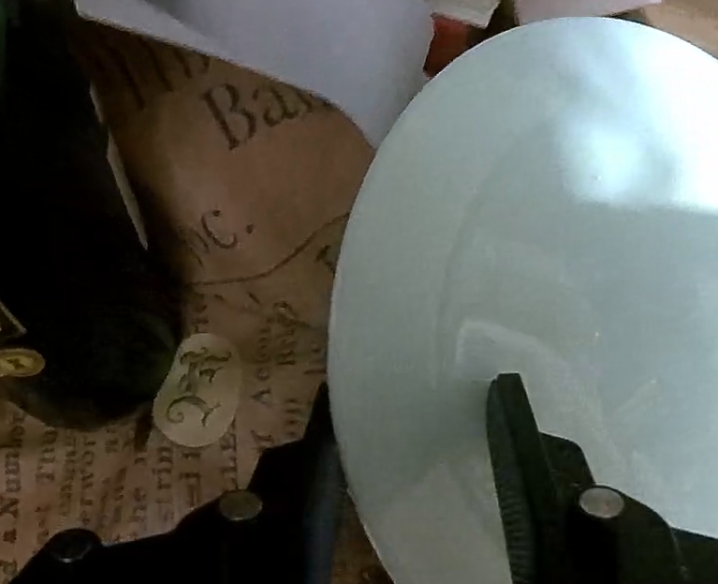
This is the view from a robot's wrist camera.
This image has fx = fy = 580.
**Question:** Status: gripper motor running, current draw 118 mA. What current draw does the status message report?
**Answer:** The status message reports a current draw of 118 mA.

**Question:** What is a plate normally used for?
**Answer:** A plate is normally used for holding or serving food.

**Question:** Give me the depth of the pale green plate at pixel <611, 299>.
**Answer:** 146 mm.

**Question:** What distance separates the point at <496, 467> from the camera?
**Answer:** 100 mm.

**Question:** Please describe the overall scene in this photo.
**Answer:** A black gripper is positioned at a pale, glossy plate, with one finger on either side of its rim. Beneath them is a brown surface covered in printed lettering, with a dark object on the left and a white sheet near the top. A small pale oval label with ornate lettering is also visible near the dark object.

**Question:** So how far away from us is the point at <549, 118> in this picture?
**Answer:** 141 mm.

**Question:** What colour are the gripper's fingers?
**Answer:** The gripper's fingers are black.

